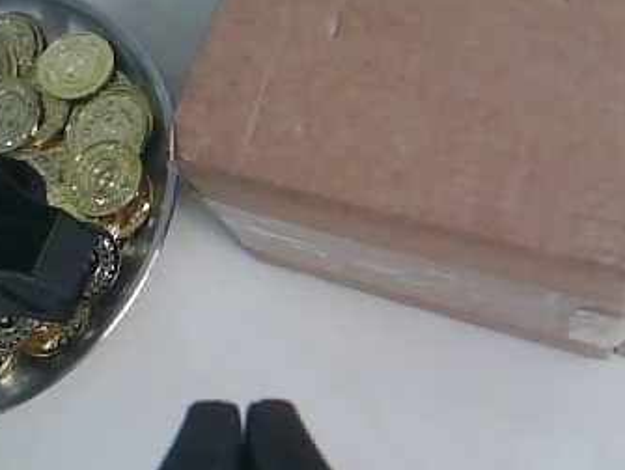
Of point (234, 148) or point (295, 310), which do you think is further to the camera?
point (295, 310)

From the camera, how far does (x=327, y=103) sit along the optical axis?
25.6 cm

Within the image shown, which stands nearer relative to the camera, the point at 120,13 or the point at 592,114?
the point at 592,114

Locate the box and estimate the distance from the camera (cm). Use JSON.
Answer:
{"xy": [484, 82], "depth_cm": 24.9}

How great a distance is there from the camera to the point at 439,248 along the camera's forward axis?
0.25 metres

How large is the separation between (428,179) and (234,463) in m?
0.15

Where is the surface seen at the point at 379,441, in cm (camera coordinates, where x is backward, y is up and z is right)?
(-33.0, -7.3, 2.3)

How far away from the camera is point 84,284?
323mm

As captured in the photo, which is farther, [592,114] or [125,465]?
[125,465]

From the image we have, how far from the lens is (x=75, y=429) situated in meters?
0.35

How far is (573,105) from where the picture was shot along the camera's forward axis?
0.793ft

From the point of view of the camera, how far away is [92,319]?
0.35 metres

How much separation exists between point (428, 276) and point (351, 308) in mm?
69

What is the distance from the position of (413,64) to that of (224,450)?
0.571 ft

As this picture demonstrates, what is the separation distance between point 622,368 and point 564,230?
0.11 m

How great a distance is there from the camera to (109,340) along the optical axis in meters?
0.36

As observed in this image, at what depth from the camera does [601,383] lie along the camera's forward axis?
0.32 m

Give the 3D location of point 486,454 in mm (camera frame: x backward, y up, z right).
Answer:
(-322, -74, 59)
